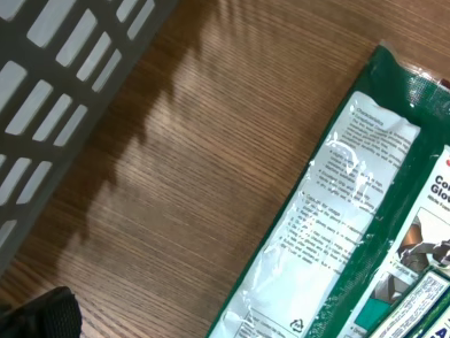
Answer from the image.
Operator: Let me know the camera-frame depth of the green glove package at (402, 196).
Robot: 0.240 metres
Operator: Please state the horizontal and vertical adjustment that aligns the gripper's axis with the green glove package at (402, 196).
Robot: 0.082 metres to the right / 0.045 metres down
